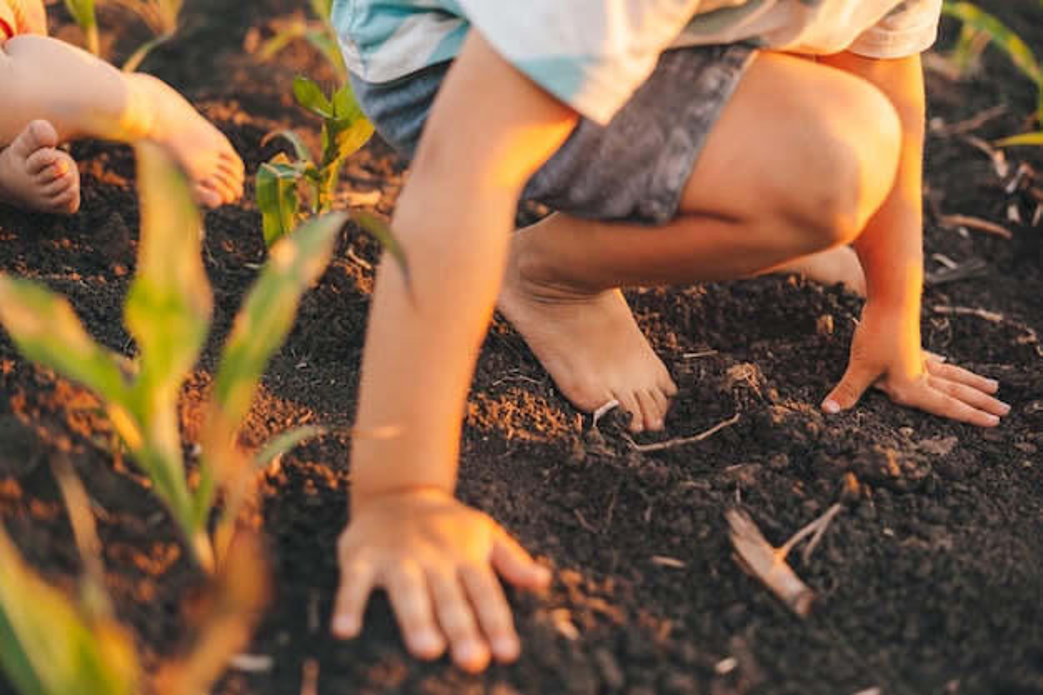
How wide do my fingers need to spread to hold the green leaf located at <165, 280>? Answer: Roughly 0.04 m.
